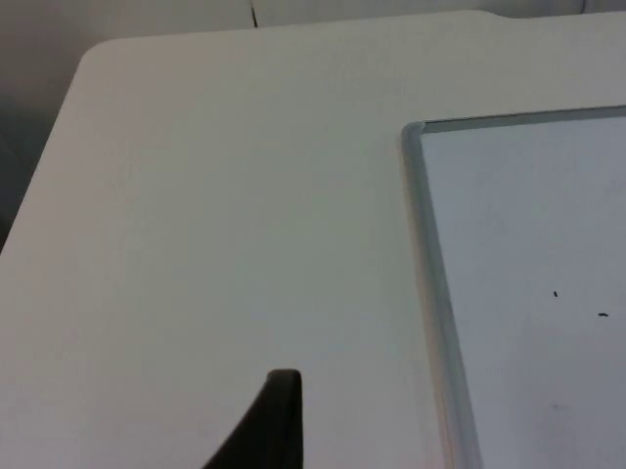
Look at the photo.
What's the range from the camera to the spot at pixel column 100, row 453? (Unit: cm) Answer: The spot at pixel column 100, row 453 sits about 39.6 cm away.
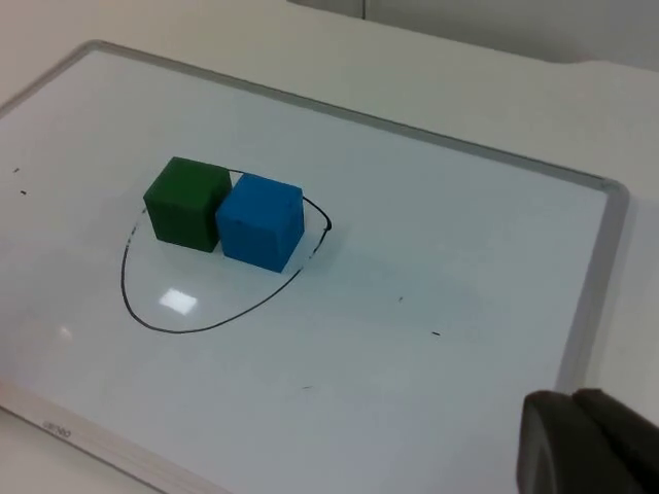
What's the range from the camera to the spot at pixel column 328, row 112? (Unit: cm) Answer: The spot at pixel column 328, row 112 sits about 62.5 cm away.
